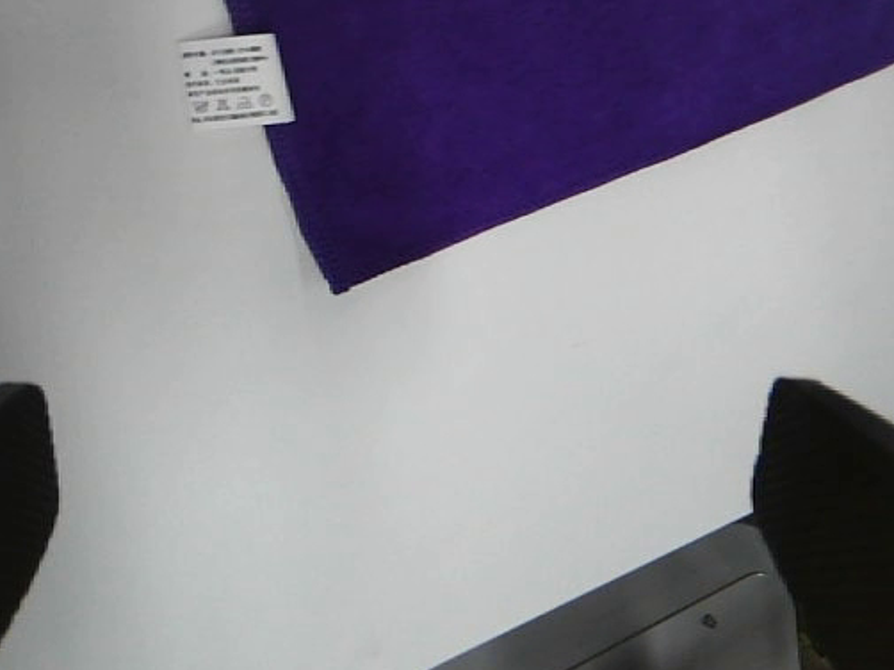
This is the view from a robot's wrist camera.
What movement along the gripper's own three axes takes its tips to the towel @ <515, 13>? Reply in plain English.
To land the fingertips on the towel @ <515, 13>, translate the gripper 3.8 cm right, 3.2 cm up and 18.8 cm forward.
